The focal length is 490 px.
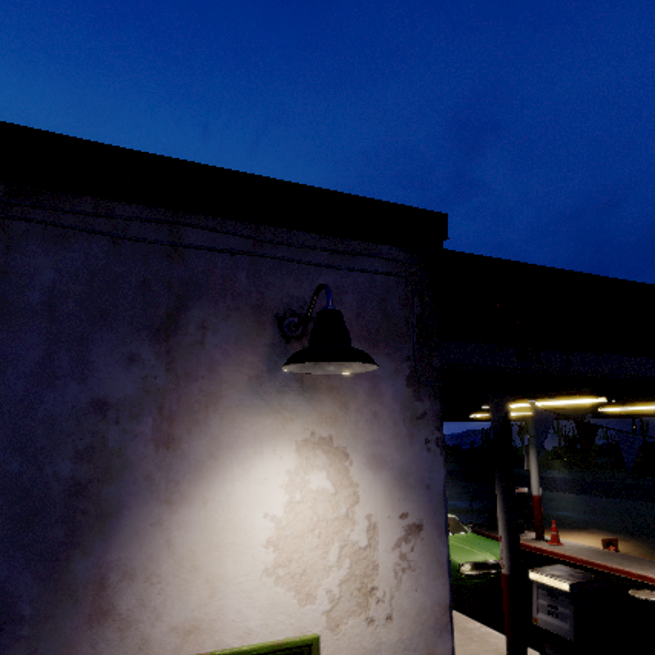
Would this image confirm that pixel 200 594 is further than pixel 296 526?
No

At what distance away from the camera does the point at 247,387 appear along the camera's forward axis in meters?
2.66

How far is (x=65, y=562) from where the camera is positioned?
7.03 ft

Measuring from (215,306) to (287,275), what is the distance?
18.8 inches

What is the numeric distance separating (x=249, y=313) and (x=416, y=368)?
112 cm

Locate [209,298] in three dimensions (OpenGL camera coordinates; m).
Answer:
(-0.65, 0.16, -2.67)

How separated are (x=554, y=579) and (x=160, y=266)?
6409 millimetres

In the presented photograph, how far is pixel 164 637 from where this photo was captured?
88.6 inches

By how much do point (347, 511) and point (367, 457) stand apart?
0.33 metres

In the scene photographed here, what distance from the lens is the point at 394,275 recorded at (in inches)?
126

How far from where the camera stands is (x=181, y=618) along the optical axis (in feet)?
7.53

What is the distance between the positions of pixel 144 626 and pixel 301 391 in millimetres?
1380

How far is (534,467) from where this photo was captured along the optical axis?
15.9m

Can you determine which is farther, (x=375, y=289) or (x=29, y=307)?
(x=375, y=289)

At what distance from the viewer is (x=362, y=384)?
297cm

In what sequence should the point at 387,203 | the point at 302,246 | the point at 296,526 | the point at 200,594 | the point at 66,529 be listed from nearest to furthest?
the point at 66,529
the point at 200,594
the point at 296,526
the point at 302,246
the point at 387,203

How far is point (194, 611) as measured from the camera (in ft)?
7.63

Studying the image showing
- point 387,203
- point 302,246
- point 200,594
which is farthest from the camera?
point 387,203

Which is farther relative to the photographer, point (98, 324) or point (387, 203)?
point (387, 203)

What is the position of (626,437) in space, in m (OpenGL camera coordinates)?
(2.62, -0.98, -4.37)

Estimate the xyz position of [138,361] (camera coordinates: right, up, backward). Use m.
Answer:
(-0.96, -0.17, -2.45)

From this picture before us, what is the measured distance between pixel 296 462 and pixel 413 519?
2.73 ft

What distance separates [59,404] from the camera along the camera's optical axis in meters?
2.26
